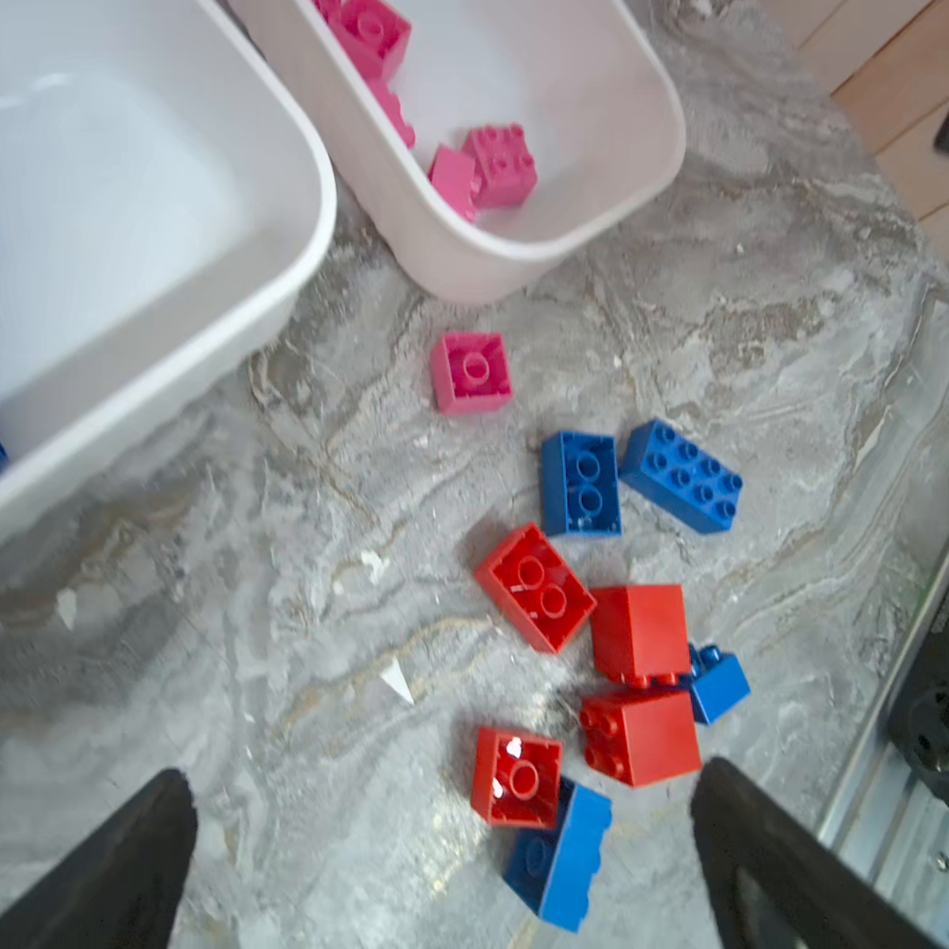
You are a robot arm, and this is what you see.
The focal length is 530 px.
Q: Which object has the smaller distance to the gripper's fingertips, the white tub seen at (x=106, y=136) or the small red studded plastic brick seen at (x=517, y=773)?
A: small red studded plastic brick
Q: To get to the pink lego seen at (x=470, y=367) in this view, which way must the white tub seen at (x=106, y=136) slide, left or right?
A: right
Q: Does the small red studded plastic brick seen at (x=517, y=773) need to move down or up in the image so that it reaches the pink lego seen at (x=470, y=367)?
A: up
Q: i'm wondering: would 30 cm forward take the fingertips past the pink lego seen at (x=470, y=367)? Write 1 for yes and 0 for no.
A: 1
